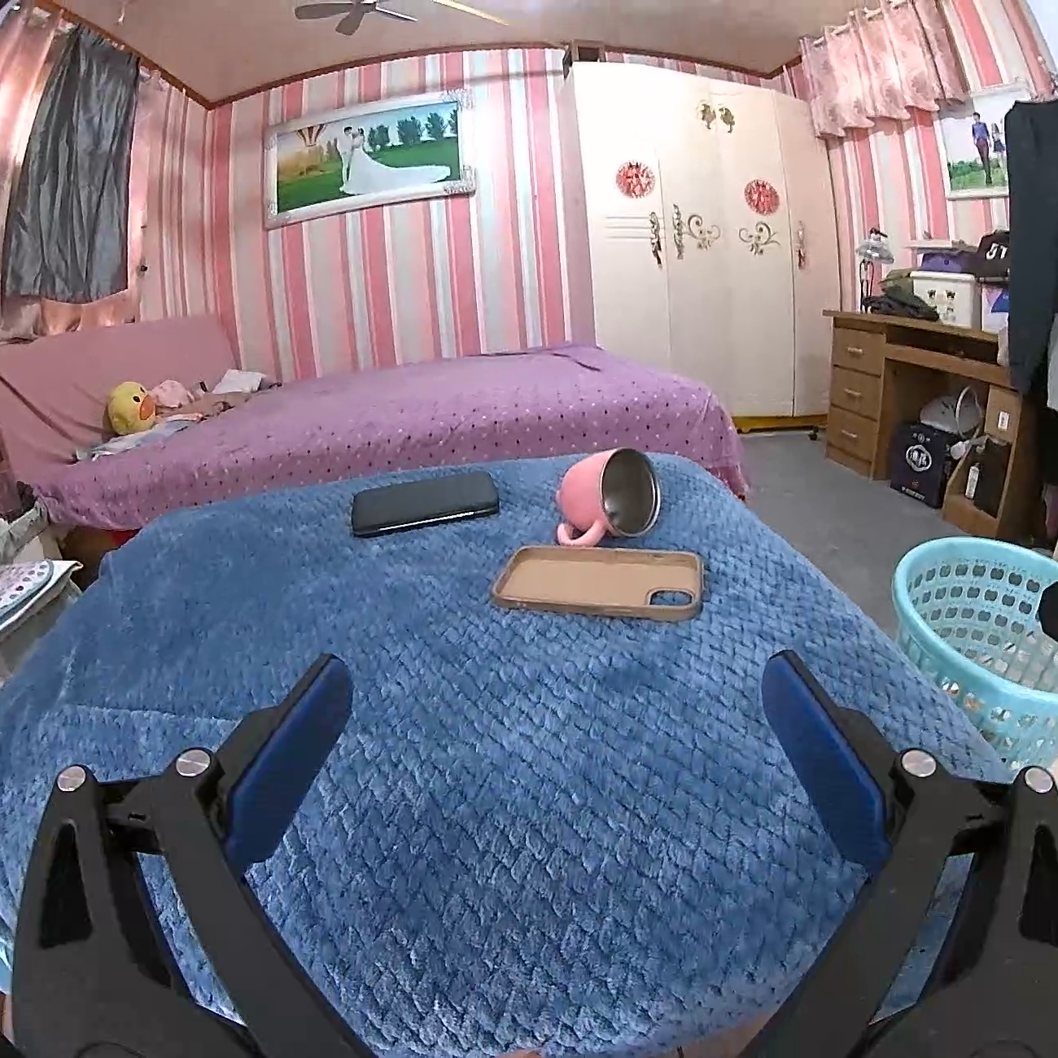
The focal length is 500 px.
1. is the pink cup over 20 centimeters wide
no
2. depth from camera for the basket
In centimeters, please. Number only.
37.9
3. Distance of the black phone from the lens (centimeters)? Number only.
49.8
